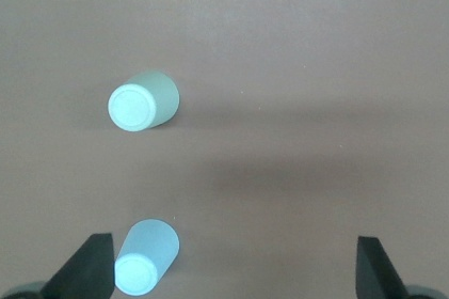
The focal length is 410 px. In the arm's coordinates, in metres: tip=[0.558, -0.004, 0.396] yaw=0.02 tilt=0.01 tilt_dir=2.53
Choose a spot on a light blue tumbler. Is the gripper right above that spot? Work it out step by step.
Light blue tumbler: pixel (149, 251)
Going straight down, the gripper lands at: (258, 107)
Gap right in the image ≈ -0.139 m
Gap up in the image ≈ -0.171 m
Image right, in the arm's axes = (cos(yaw), sin(yaw)) = (cos(0.02), sin(0.02)) = (1.000, 0.020)
Image up, in the arm's axes = (-sin(yaw), cos(yaw)) = (-0.020, 1.000)
Move = gap right × image right + gap up × image up = -0.139 × (1.000, 0.020) + (-0.171) × (-0.020, 1.000) = (-0.136, -0.174) m
Goal = tip + move = (0.558, -0.004) + (-0.136, -0.174) = (0.422, -0.178) m
Distance to move = √((-0.136)² + (-0.174)²) = 0.221 m
Lined up (within 0.02 m)? 0.221 ≥ 0.02, so no
